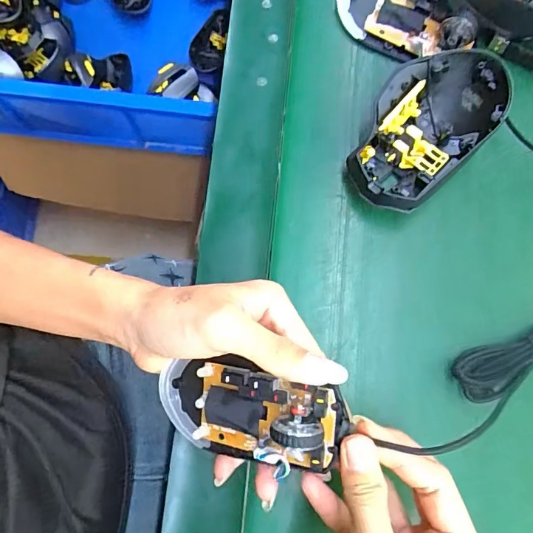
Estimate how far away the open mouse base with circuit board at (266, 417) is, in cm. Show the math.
Opposite edges: (159, 376), (349, 433)
True size ≈ 10.9 cm
Size in the image = √((349 - 159)² + (433 - 376)²) = 198 px
Focal length ≈ 440 px
Distance = focal length × true size / size in the image = 440 × 10.9 / 198 = 24.2 cm
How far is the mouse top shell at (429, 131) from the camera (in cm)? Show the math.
Opposite edges: (496, 55), (358, 192)
True size ≈ 13.6 cm
Size in the image = √((496 - 358)² + (192 - 55)²) = 194 px
Distance = focal length × true size / size in the image = 440 × 13.6 / 194 = 30.8 cm
